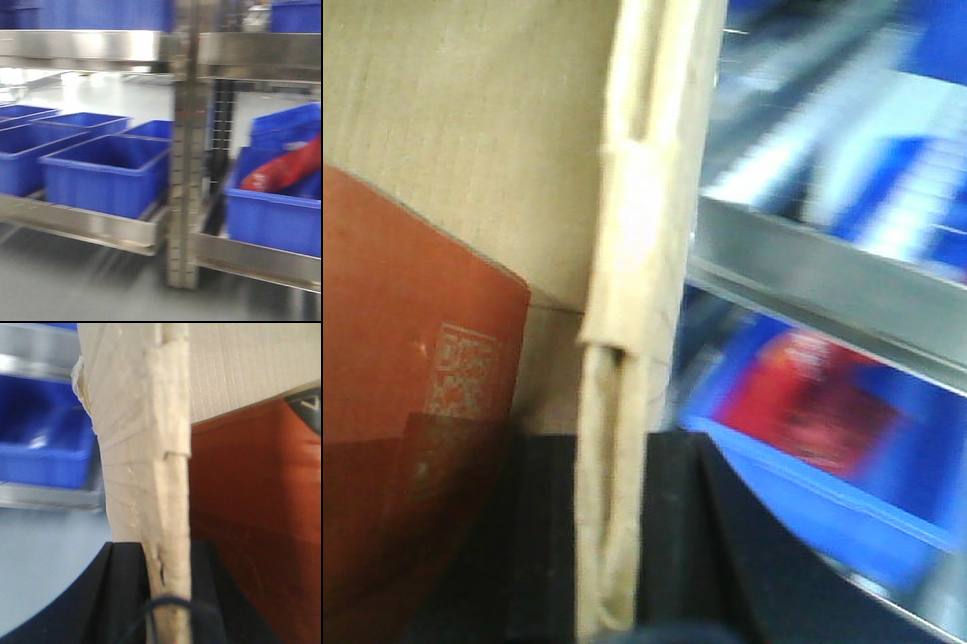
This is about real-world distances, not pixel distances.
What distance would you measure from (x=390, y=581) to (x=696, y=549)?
3.14 inches

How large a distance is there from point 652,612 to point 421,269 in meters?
0.079

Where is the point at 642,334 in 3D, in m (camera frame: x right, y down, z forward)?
(0.000, 0.002, 0.083)

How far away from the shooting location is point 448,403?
0.145 m

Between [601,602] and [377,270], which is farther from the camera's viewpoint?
[377,270]

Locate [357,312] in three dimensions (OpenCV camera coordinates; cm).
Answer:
(-4.7, -0.2, 10.7)

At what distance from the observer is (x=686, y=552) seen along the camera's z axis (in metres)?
0.084

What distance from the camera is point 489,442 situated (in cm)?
17.7

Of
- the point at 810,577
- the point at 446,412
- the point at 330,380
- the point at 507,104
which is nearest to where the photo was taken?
the point at 810,577

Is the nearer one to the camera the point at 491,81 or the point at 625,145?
the point at 625,145

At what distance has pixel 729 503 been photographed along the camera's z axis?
89 mm

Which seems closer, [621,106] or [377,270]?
[621,106]

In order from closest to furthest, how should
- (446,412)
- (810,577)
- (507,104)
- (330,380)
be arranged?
(810,577)
(330,380)
(446,412)
(507,104)

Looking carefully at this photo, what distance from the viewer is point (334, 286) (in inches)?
3.94

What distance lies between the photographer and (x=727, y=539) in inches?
3.20

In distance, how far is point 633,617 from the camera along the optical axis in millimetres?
76

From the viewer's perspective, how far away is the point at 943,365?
20.30 inches

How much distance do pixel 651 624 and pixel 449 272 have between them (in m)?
0.088

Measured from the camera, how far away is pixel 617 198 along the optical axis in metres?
0.082

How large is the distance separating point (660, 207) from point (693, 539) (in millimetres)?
42

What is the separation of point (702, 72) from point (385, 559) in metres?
0.111

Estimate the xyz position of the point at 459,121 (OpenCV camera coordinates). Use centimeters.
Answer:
(-7.9, -8.5, 27.5)
